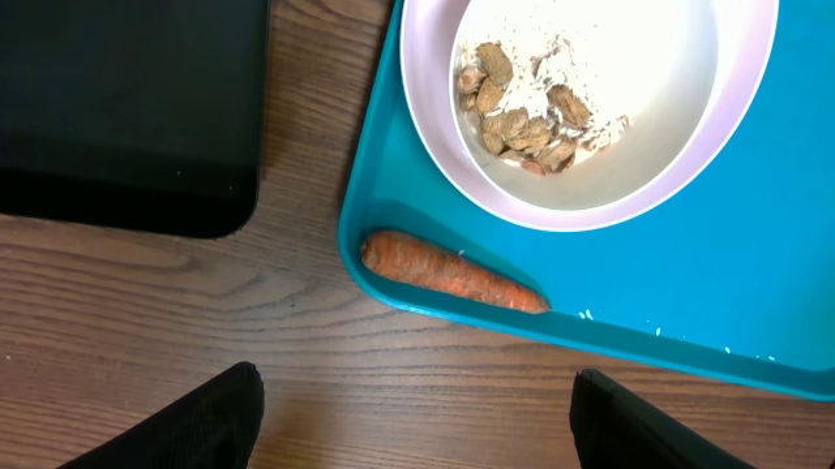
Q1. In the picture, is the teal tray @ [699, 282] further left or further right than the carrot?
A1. right

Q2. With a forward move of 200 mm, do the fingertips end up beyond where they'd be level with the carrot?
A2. yes

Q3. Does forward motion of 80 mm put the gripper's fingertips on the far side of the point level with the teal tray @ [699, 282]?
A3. no

